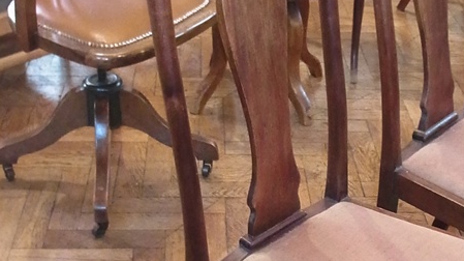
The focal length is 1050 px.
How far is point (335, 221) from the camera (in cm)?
173.7
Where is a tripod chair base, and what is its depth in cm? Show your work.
Position in the image: (103, 118)
Edges: (0, 145), (211, 141)
Size in pixels = √((211 - 0)² + (145 - 141)²) = 211 px
True size ≈ 51.1 cm
Depth = focal length × true size / size in pixels = 1050 × 51.1 / 211 = 254.3 cm
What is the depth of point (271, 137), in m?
1.655
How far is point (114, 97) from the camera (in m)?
2.554
